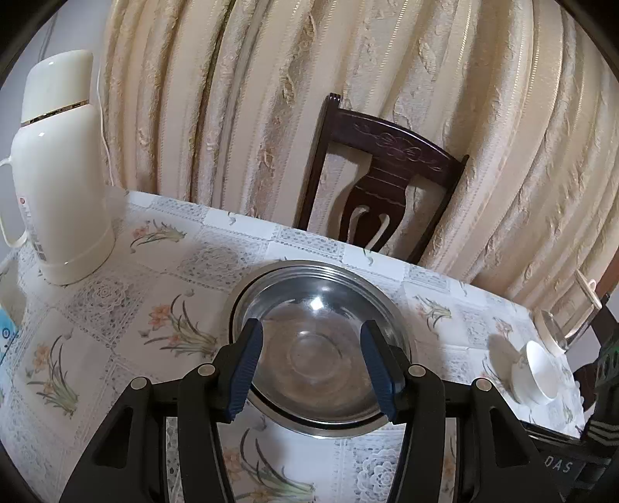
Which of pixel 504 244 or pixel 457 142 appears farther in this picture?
pixel 504 244

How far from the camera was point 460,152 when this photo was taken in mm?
495

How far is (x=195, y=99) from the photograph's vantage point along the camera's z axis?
421 millimetres

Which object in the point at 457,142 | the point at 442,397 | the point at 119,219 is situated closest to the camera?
the point at 442,397

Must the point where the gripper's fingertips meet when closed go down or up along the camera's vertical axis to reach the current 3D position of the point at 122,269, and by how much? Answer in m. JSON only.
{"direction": "up", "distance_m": 0.027}

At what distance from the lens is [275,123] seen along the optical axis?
51.2 cm

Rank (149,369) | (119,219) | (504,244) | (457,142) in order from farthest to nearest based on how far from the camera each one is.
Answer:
(504,244) → (457,142) → (119,219) → (149,369)

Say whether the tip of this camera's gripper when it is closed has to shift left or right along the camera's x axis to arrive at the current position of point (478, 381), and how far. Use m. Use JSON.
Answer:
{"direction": "right", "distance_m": 0.061}

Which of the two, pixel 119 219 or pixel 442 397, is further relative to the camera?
pixel 119 219

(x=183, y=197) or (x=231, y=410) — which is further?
(x=183, y=197)

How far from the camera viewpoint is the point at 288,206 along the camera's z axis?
2.101ft

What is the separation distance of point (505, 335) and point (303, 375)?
0.390 metres

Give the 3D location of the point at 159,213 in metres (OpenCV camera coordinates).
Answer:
(-0.222, -0.072, 0.295)

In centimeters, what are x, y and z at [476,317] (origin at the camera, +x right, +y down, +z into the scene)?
(28.6, 9.5, 33.1)

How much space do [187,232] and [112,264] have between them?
0.113 m

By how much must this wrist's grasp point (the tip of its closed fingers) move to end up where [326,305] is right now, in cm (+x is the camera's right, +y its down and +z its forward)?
(1.6, 0.7, 9.8)

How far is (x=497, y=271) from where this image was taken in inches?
26.94

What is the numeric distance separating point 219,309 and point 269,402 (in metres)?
0.120

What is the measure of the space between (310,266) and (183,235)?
0.588ft

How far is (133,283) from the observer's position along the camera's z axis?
0.204 m

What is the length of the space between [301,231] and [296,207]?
31.9 cm

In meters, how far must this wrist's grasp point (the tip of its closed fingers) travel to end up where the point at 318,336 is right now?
0.100

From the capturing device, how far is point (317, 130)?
1.683 ft

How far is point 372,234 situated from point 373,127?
11.39 inches

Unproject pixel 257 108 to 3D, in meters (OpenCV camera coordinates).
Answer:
(-0.112, -0.330, 0.425)

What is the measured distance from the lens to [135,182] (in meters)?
0.561

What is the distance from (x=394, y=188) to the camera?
56.1 cm
